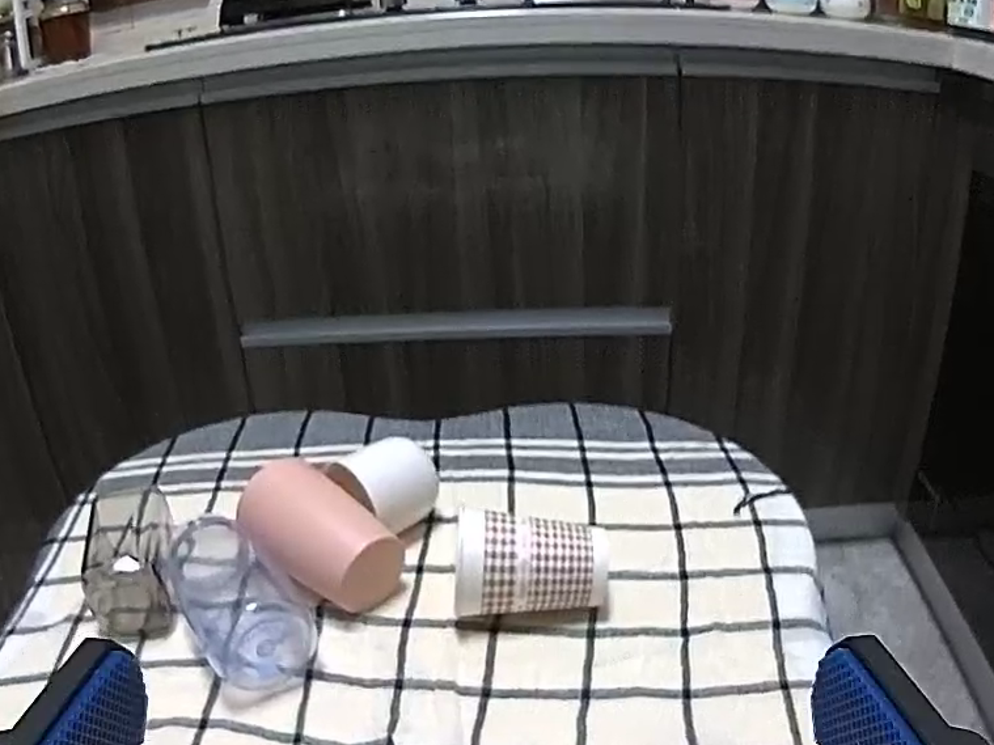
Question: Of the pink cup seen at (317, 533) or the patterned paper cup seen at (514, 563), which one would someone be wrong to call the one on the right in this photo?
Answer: the pink cup

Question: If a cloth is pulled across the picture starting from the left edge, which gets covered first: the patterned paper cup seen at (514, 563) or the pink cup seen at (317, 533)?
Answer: the pink cup

